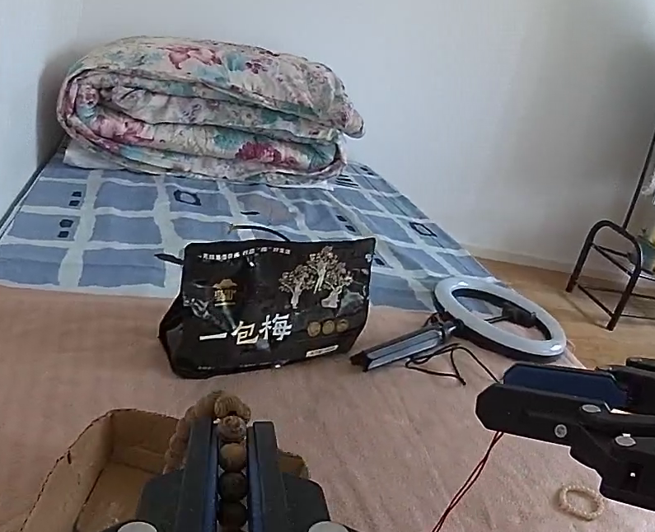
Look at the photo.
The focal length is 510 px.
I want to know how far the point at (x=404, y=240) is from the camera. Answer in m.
approx. 1.165 meters
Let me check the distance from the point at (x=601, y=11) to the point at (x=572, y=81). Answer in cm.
approx. 39.2 centimeters
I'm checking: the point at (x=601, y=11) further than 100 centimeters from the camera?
yes
